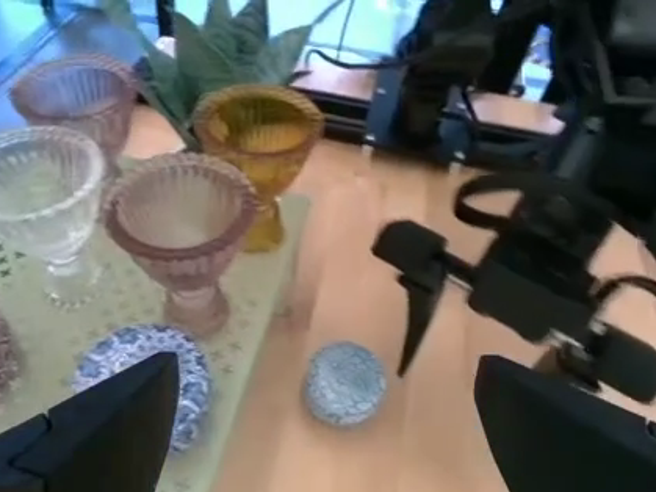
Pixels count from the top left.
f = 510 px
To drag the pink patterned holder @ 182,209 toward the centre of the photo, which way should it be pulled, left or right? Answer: Right
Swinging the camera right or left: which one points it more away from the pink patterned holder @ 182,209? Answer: Right
